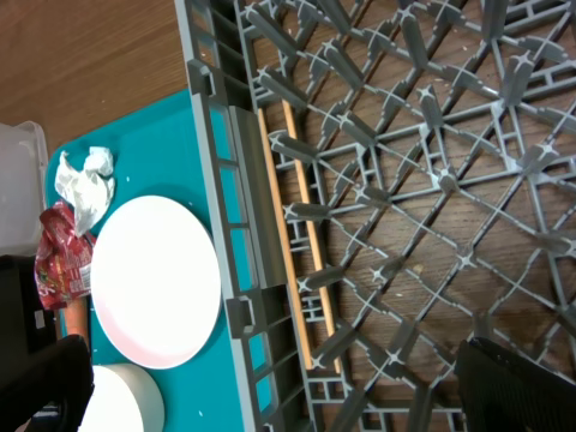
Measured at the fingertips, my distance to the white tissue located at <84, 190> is 435 millimetres.
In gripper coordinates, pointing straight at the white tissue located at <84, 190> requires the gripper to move down.
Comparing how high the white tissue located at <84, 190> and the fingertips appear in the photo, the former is higher.
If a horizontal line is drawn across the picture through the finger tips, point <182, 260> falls above it.
